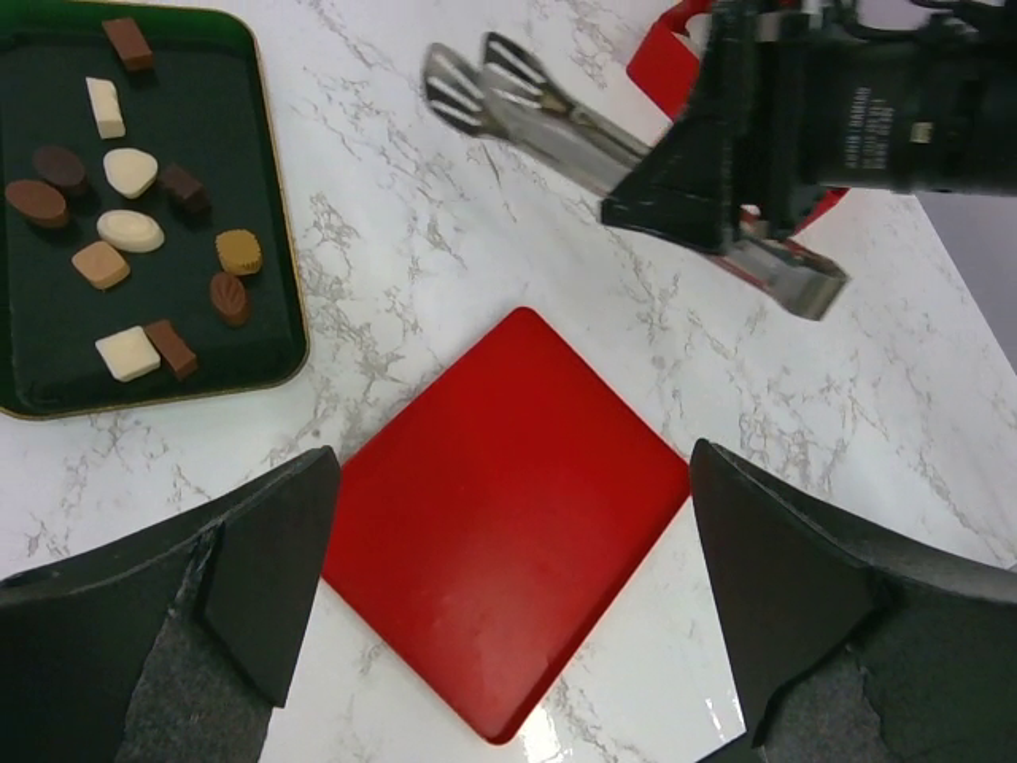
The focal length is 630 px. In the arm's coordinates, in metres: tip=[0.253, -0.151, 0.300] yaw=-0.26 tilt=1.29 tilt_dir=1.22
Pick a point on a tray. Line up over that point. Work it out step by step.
Tray: at (506, 504)
Going straight down, the gripper lands at: (382, 575)
Offset right in the image ~ 0.082 m
Offset up in the image ~ 0.051 m
Image right, in the arm's axes = (cos(yaw), sin(yaw)) = (cos(-0.26), sin(-0.26)) = (0.966, -0.257)
Image up, in the arm's axes = (-sin(yaw), cos(yaw)) = (0.257, 0.966)
Move = offset right * image right + offset up * image up = 0.082 * (0.966, -0.257) + 0.051 * (0.257, 0.966) = (0.092, 0.028) m
Goal = tip + move = (0.253, -0.151) + (0.092, 0.028) = (0.345, -0.123) m
Length of the move = sqrt(0.092**2 + 0.028**2) = 0.096 m
Lined up to begin with (within 0.02 m)? 0.096 >= 0.02, so no
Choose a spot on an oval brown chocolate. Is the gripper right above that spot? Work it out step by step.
Oval brown chocolate: at (228, 293)
Going straight down, the gripper lands at: (382, 575)
Offset right in the image ~ -0.120 m
Offset up in the image ~ 0.175 m
Image right, in the arm's axes = (cos(yaw), sin(yaw)) = (cos(-0.26), sin(-0.26)) = (0.966, -0.257)
Image up, in the arm's axes = (-sin(yaw), cos(yaw)) = (0.257, 0.966)
Move = offset right * image right + offset up * image up = -0.120 * (0.966, -0.257) + 0.175 * (0.257, 0.966) = (-0.071, 0.200) m
Goal = tip + move = (0.253, -0.151) + (-0.071, 0.200) = (0.182, 0.049) m
Length of the move = sqrt((-0.071)**2 + 0.200**2) = 0.212 m
Lined up (within 0.02 m)? 0.212 >= 0.02, so no
